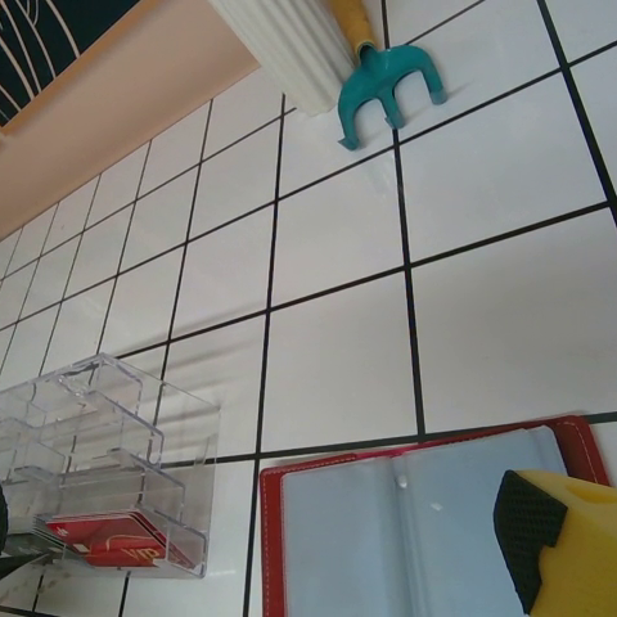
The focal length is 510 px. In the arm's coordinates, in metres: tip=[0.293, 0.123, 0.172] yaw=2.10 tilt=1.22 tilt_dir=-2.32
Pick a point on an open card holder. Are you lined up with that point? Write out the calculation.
Open card holder: at (411, 527)
Going straight down, the gripper lands at: (508, 599)
Error right in the image ≈ -0.031 m
Error up in the image ≈ 0.031 m
Image right, in the arm's axes = (cos(yaw), sin(yaw)) = (cos(2.10), sin(2.10)) = (-0.505, 0.863)
Image up, in the arm's axes = (-sin(yaw), cos(yaw)) = (-0.863, -0.505)
Move = error right · image right + error up · image up = -0.031 · (-0.505, 0.863) + 0.031 · (-0.863, -0.505) = (-0.011, -0.042) m
Target = tip + move = (0.293, 0.123) + (-0.011, -0.042) = (0.282, 0.081) m
Length of the move = √((-0.011)² + (-0.042)²) = 0.043 m
Lined up (within 0.02 m)? 0.043 ≥ 0.02, so no
